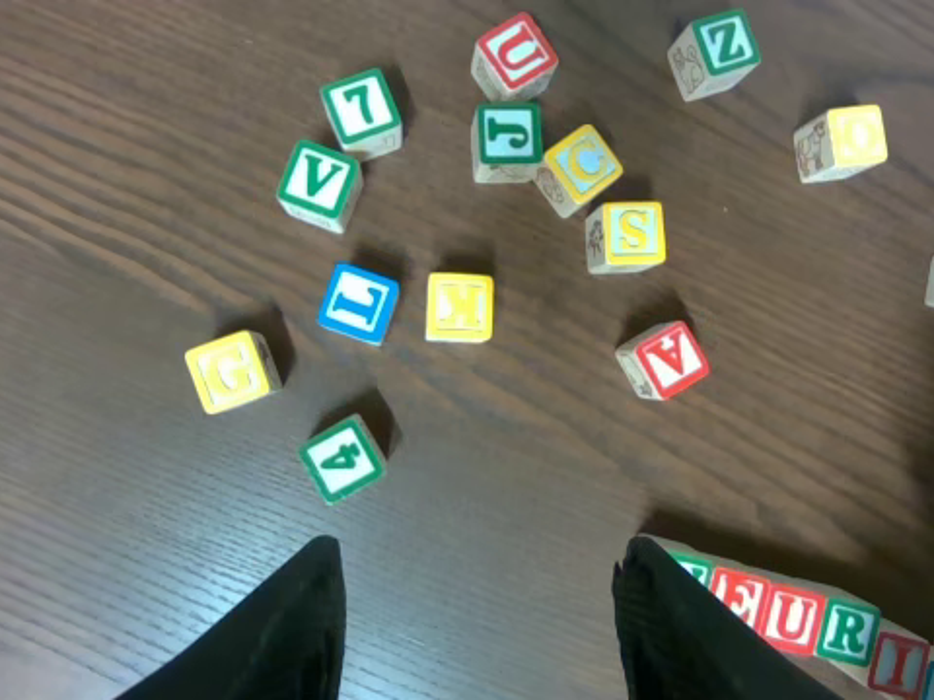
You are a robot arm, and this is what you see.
1. Say how far the tool tip is from the pale-yellow-topped cube at column 460, row 292. Round it. Tell me briefly.
Something like 21 centimeters.
